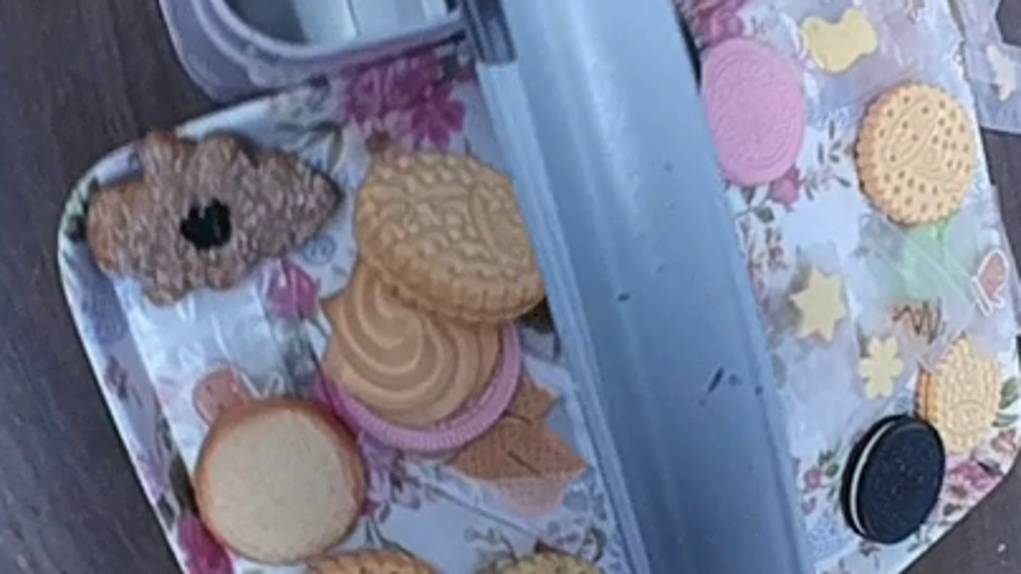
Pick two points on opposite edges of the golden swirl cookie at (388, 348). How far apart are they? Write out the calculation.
Real size ≈ 3.6 cm
Endpoints: (333, 322), (479, 391)
Apparent size = √((479 - 333)² + (391 - 322)²) = 161 px
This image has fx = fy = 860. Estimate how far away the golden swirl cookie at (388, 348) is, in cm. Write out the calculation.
Distance from the camera = focal length × real size / apparent size = 860 × 3.6 / 161 = 19.2 cm
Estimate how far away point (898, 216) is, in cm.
27.1
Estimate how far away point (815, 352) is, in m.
0.266
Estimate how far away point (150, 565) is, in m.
0.182
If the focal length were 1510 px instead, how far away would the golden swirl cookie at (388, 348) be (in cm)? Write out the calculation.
Distance from the camera = focal length × real size / apparent size = 1510 × 3.6 / 161 = 33.8 cm
